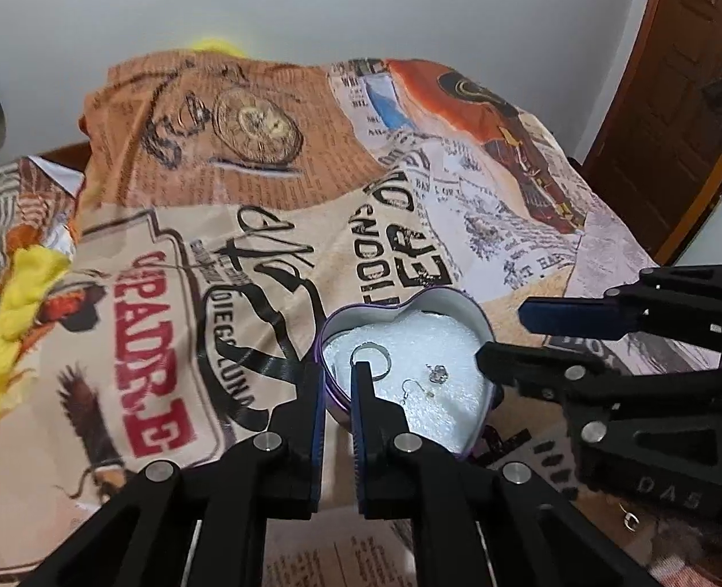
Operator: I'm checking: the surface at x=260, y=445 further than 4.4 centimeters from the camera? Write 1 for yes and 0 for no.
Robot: 1
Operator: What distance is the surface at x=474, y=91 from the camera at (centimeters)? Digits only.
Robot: 55.3
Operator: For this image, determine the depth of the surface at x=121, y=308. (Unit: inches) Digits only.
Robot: 7.1
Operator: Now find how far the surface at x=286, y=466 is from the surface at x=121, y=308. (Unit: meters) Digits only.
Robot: 0.170
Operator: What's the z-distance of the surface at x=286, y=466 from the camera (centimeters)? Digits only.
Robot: 7.5
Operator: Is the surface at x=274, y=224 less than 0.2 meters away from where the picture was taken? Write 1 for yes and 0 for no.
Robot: 0
